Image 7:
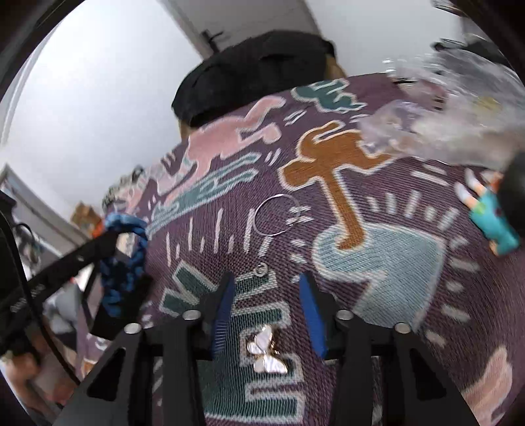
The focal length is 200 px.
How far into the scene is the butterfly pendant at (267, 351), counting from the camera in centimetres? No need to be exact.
13
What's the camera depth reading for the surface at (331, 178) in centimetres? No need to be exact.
20
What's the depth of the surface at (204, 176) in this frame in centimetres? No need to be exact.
31
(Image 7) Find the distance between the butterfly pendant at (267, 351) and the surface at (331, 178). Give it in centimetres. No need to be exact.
17
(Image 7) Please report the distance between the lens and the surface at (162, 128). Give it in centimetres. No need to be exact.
138
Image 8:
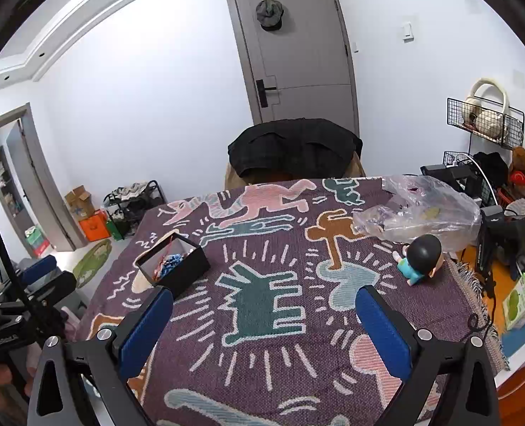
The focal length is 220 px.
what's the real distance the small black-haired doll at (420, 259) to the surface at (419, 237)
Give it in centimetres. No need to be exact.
4
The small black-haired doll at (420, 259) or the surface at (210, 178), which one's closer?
small black-haired doll at (420, 259)
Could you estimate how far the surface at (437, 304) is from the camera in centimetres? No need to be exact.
24
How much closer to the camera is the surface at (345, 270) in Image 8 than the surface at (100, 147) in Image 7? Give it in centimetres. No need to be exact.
94
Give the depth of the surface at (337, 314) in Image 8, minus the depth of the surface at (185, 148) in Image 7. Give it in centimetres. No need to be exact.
-8
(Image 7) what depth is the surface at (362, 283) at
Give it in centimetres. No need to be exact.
13
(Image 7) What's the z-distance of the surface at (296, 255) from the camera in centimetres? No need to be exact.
17
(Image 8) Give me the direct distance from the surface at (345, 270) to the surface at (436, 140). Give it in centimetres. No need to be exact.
85
